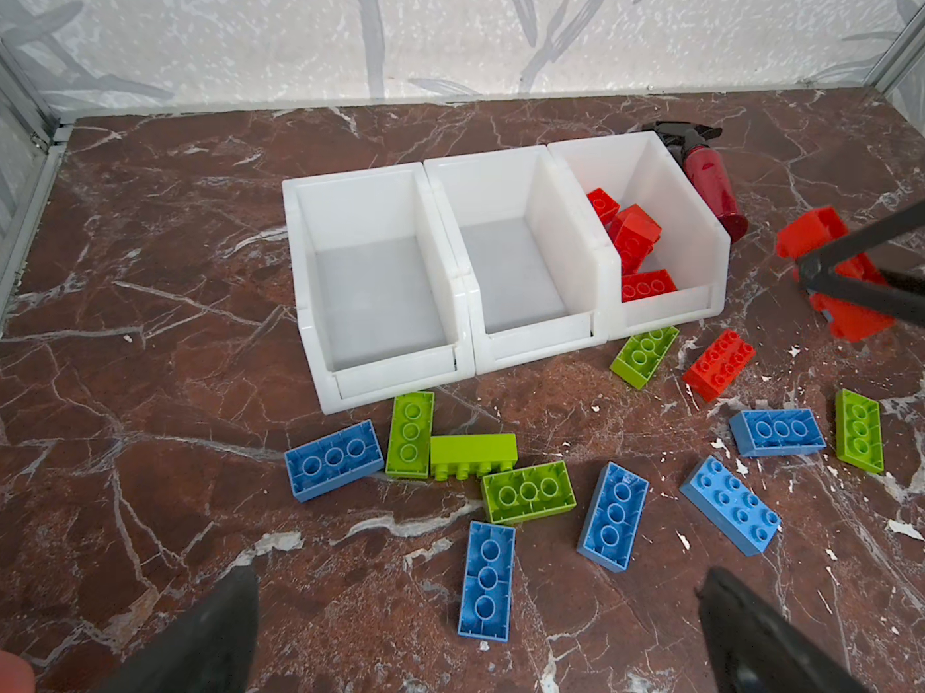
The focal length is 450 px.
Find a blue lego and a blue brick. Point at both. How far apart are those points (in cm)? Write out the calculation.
Blue lego: pixel (337, 459), depth: about 33.4 cm
Blue brick: pixel (606, 542), depth: about 32.2 cm
Gap across the image: about 20.6 cm
Depth gap = 33.4 - 32.2 = 1.2 cm
Total distance = sqrt(gap across the image^2 + depth gap^2) = sqrt(20.6^2 + 1.2^2) = 20.6 cm
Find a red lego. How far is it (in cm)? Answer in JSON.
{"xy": [729, 352], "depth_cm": 40.6}
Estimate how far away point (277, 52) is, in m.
0.527
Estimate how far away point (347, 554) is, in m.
0.313
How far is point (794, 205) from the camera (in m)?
0.541
